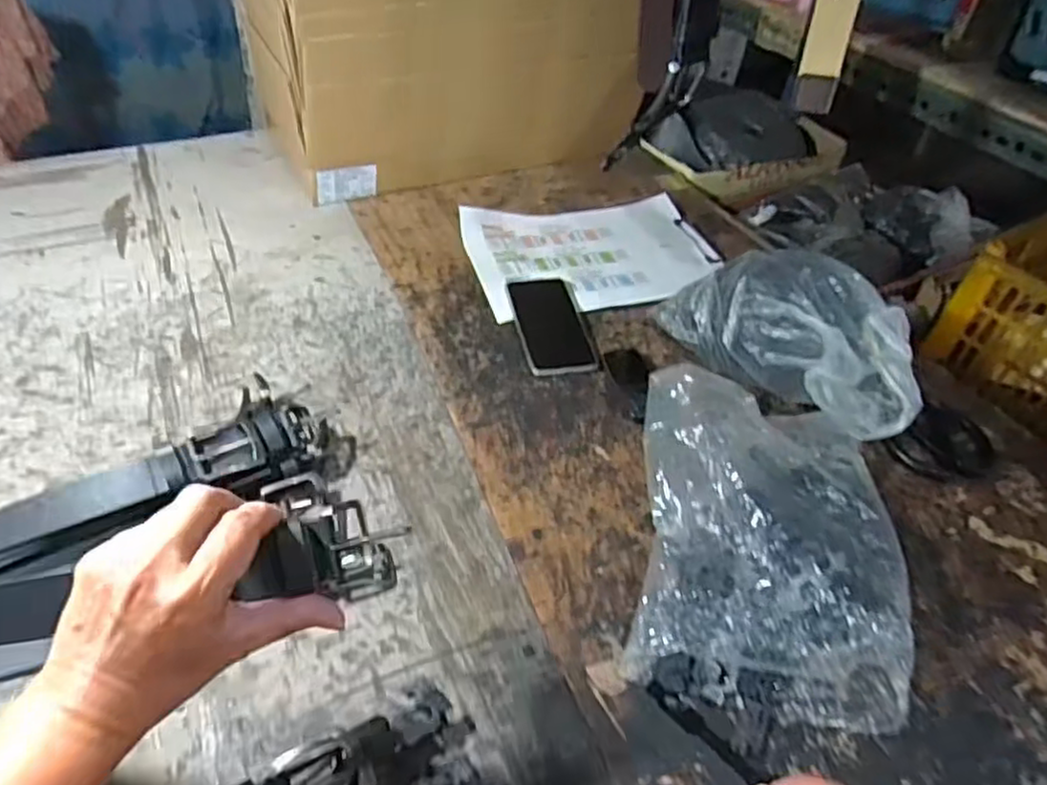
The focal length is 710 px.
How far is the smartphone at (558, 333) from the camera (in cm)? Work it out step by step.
Edge pixels: (539, 279), (567, 373)
Actual size across the line of sight ≈ 11.6 cm
Size in pixels = √((567 − 539)² + (373 − 279)²) = 98 px
Depth = focal length × actual size ÷ size in pixels = 710 × 11.6 ÷ 98 = 84.0 cm
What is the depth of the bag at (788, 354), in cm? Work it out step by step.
Edge pixels: (659, 303), (914, 421)
Actual size across the line of sight ≈ 28.6 cm
Size in pixels = √((914 − 659)² + (421 − 303)²) = 281 px
Depth = focal length × actual size ÷ size in pixels = 710 × 28.6 ÷ 281 = 72.3 cm
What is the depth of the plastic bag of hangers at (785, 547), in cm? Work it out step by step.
Edge pixels: (718, 374), (718, 705)
Actual size across the line of sight ≈ 28.4 cm
Size in pixels = 705 − 374 = 331 px
Depth = focal length × actual size ÷ size in pixels = 710 × 28.4 ÷ 331 = 60.9 cm
